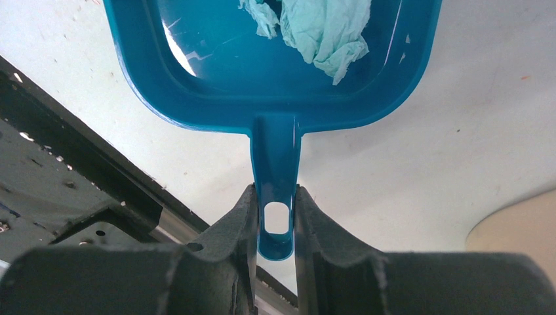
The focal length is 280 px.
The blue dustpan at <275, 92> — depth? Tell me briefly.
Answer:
Estimated at 5.3 in.
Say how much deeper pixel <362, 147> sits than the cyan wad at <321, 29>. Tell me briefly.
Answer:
By about 3.0 in.
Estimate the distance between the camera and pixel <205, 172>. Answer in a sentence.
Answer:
I'd estimate 7.4 in.
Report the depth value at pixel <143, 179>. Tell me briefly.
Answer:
About 7.5 in.
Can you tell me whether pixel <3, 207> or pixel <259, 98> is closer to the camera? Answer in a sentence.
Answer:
Pixel <259, 98> is nearer the lens.
